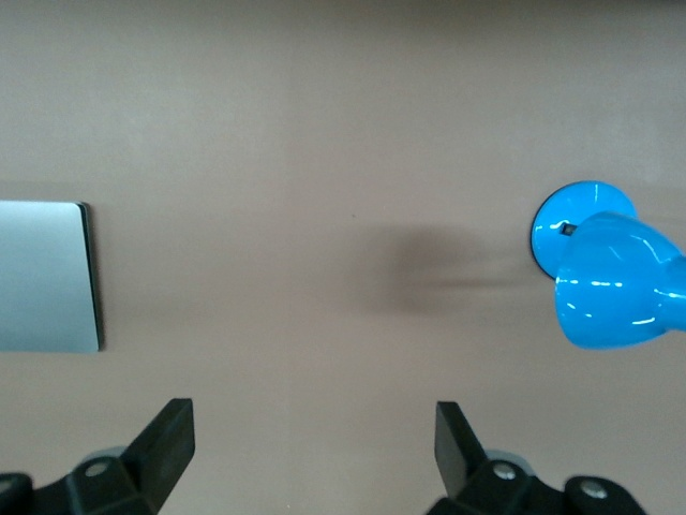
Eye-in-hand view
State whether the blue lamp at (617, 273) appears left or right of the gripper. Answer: Right
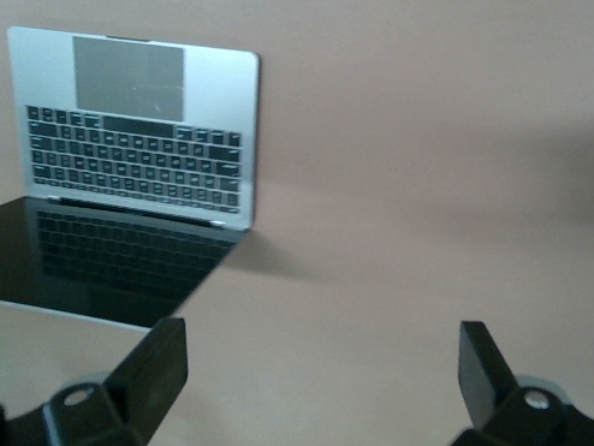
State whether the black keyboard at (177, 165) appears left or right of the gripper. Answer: Left
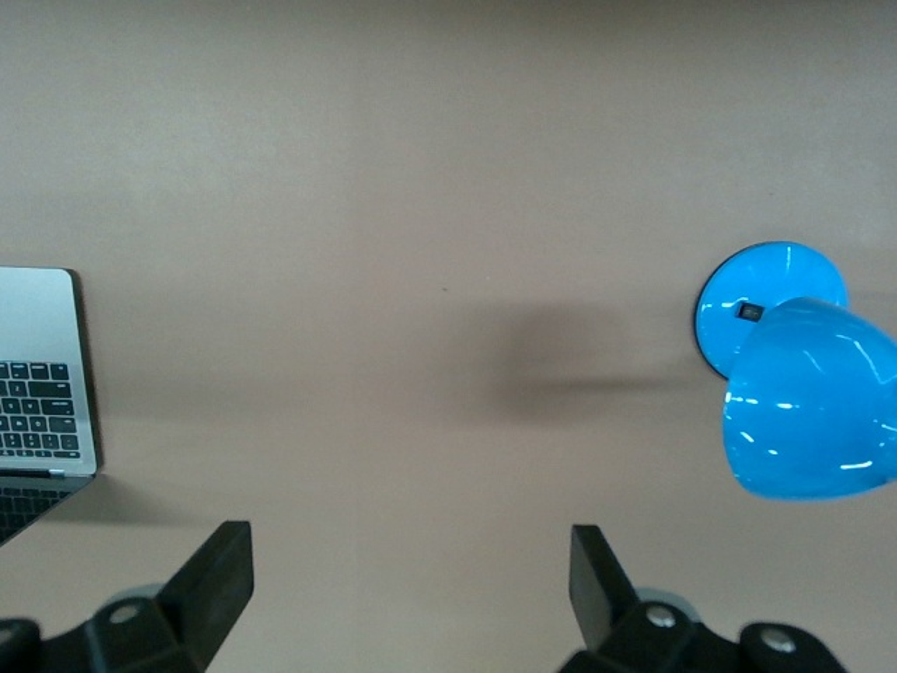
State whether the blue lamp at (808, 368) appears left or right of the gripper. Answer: Right
